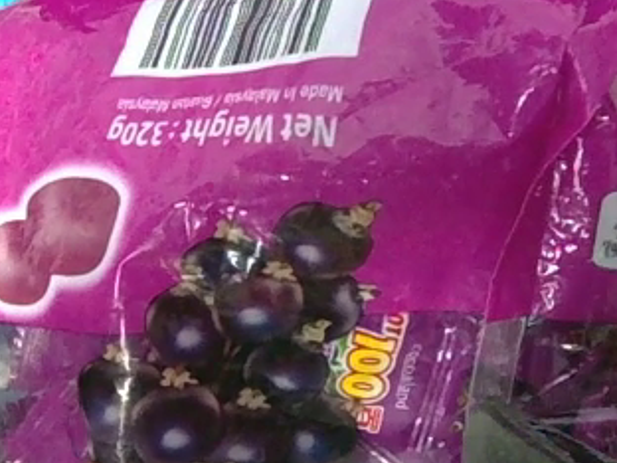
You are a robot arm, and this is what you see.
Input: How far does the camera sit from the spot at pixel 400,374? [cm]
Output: about 13.7 centimetres
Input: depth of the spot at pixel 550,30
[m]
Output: about 0.130 metres
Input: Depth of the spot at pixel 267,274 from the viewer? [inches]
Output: about 5.4 inches
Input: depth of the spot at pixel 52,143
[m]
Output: about 0.149 metres
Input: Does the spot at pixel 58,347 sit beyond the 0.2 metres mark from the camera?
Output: no
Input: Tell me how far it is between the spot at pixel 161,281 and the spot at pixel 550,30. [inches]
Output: about 2.8 inches
